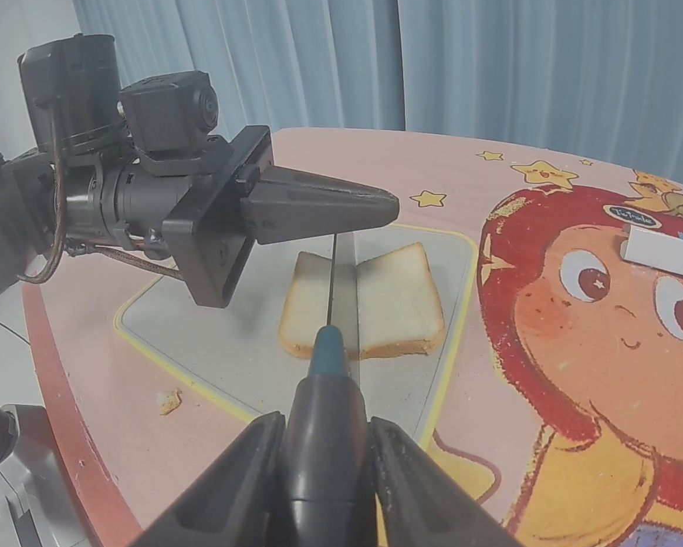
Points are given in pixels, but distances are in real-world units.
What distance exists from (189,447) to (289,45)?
52.11 inches

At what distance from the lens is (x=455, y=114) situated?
85.8cm

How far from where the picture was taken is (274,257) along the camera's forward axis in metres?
0.259

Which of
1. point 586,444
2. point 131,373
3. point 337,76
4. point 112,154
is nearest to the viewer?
point 586,444

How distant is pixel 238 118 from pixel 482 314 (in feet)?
5.270

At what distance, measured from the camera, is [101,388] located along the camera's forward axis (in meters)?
0.173

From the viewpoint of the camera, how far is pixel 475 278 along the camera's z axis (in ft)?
0.693

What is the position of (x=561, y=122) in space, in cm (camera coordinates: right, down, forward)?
(62.2, -41.8, 69.3)

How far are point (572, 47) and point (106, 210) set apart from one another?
1.001m

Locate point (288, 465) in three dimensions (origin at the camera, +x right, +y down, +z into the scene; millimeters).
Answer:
(-13, 48, 68)

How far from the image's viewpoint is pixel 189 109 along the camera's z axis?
11.0 cm

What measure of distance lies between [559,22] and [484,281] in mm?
846

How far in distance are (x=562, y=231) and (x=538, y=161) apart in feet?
0.567

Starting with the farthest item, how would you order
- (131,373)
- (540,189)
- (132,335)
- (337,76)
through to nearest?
(337,76) > (540,189) > (132,335) > (131,373)

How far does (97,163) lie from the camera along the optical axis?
12.8 cm

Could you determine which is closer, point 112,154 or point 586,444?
point 586,444

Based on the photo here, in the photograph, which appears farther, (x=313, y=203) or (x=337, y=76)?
(x=337, y=76)

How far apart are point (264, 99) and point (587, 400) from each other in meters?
1.506

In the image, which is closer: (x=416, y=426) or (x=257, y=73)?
(x=416, y=426)

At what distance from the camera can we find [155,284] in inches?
10.07

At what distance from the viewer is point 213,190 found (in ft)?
0.404

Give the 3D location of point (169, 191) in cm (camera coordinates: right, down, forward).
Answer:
(-8.2, -3.9, 13.1)

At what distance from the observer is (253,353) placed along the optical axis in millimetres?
184
